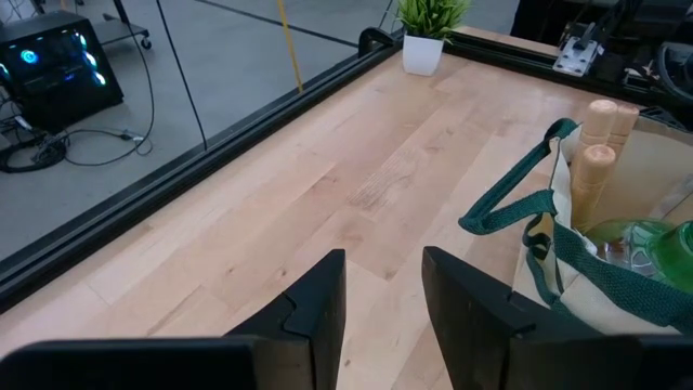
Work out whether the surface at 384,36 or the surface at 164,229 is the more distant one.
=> surface at 384,36
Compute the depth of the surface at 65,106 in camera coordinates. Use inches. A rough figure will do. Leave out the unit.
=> 80
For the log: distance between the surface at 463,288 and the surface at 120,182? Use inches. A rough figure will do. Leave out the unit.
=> 79
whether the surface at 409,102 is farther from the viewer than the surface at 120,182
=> no
